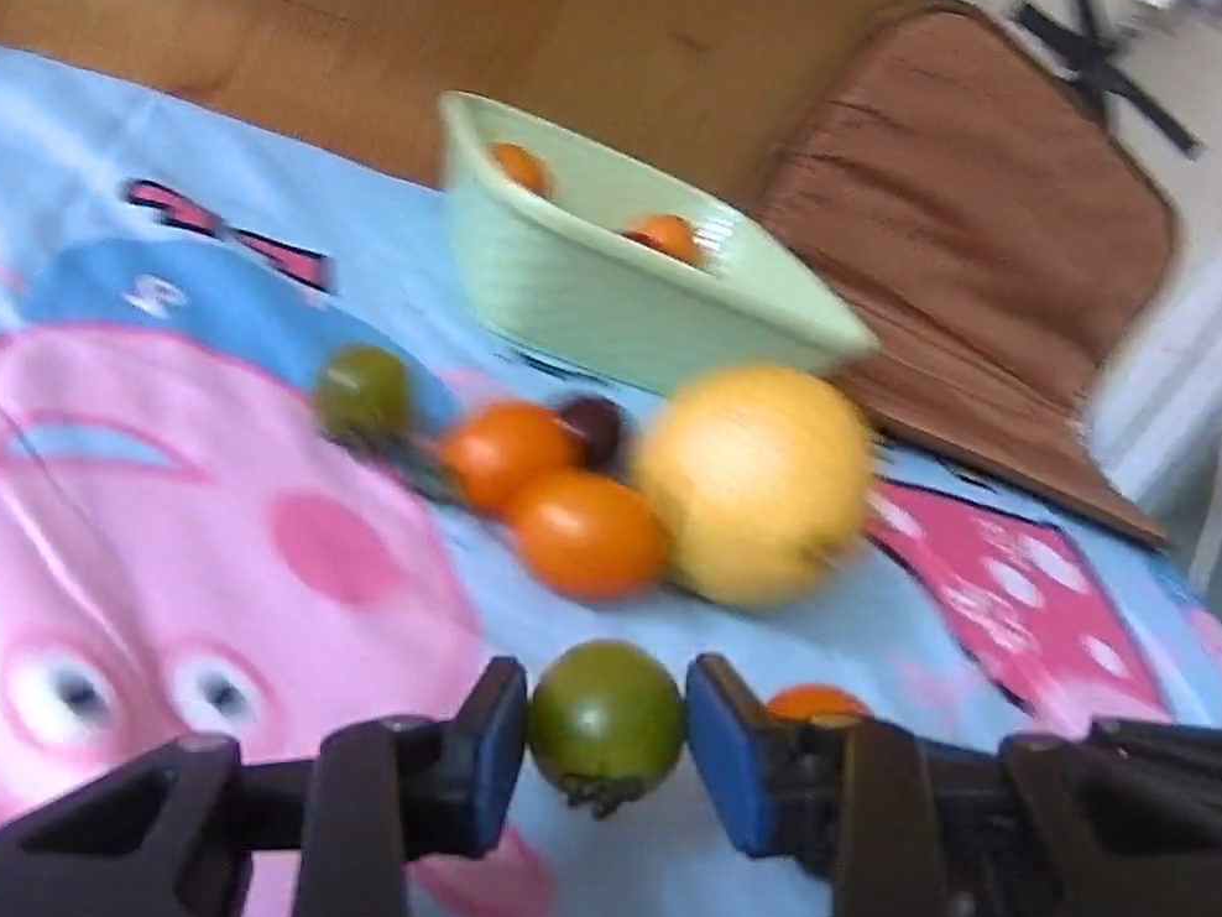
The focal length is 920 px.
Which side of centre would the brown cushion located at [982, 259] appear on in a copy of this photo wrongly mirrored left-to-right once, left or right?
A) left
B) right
A

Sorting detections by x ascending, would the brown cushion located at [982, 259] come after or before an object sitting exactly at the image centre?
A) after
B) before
A

